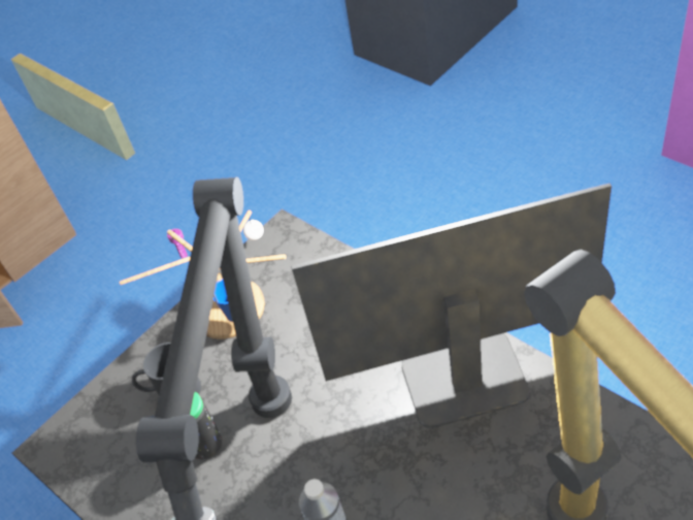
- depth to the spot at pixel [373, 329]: 1.5 meters
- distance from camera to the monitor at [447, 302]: 1.4 meters
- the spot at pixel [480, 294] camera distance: 1.5 meters
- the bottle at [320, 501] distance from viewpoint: 1.4 meters
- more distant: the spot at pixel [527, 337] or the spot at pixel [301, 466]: the spot at pixel [527, 337]
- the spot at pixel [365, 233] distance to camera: 2.8 meters
